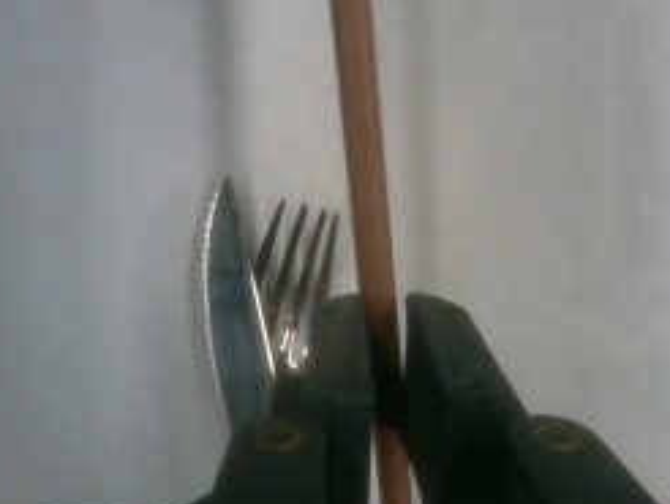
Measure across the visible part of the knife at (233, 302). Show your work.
Actual span ≈ 1.4 cm
Opposite edges: (204, 309), (257, 297)
Span in pixels = sqrt((257 - 204)^2 + (309 - 297)^2) = 54 px
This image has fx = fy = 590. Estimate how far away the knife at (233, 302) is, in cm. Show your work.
Depth = focal length * actual span / span in pixels = 590 * 1.4 / 54 = 15.3 cm
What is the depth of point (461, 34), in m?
0.171
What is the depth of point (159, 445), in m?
0.155
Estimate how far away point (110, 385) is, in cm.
15.2
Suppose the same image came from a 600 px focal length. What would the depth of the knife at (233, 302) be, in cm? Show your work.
Depth = focal length * actual span / span in pixels = 600 * 1.4 / 54 = 15.6 cm
